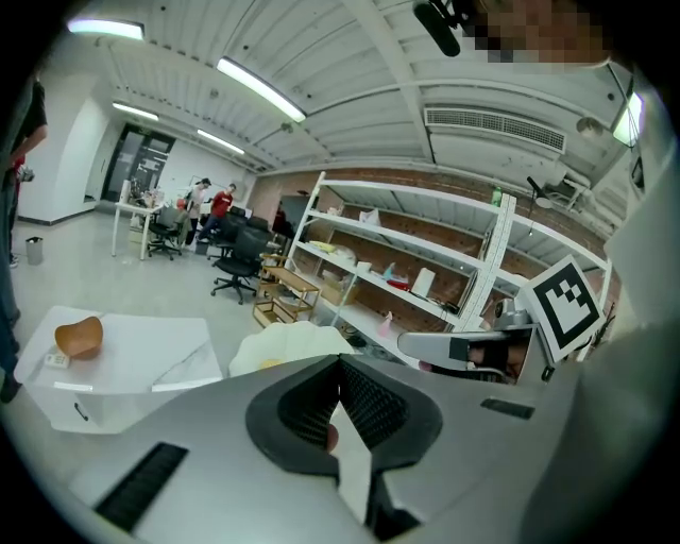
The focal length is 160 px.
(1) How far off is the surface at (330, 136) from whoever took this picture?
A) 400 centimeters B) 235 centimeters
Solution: B) 235 centimeters
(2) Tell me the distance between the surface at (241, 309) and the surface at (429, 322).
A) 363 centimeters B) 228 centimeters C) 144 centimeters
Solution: B) 228 centimeters
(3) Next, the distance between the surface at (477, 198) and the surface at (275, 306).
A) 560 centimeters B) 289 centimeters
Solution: B) 289 centimeters
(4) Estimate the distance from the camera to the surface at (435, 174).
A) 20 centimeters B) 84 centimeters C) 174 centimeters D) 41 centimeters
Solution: C) 174 centimeters
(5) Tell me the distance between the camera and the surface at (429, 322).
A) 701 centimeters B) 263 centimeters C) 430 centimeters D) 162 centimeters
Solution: D) 162 centimeters
